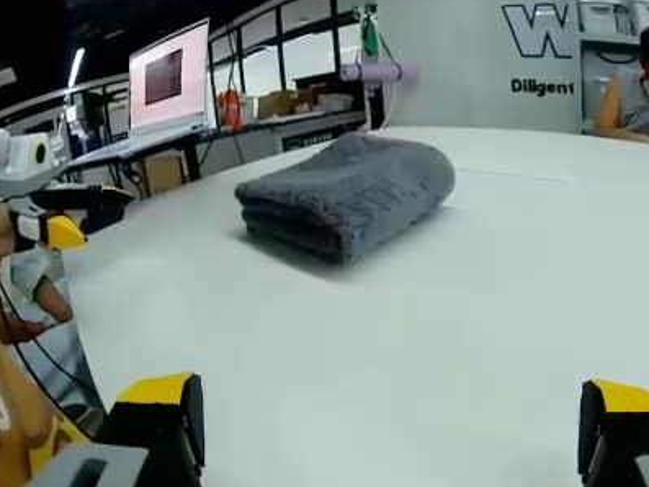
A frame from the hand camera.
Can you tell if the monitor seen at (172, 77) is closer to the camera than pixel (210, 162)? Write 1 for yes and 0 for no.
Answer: 1
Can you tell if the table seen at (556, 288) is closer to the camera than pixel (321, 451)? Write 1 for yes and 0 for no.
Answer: 0
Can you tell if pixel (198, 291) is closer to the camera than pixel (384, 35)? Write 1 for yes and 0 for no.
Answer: 1
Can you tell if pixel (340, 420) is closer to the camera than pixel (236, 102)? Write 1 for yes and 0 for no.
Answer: 1
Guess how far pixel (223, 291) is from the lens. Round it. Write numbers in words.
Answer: thirty-one centimetres
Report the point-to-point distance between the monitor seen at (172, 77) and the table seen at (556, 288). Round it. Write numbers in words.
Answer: eighty-eight centimetres
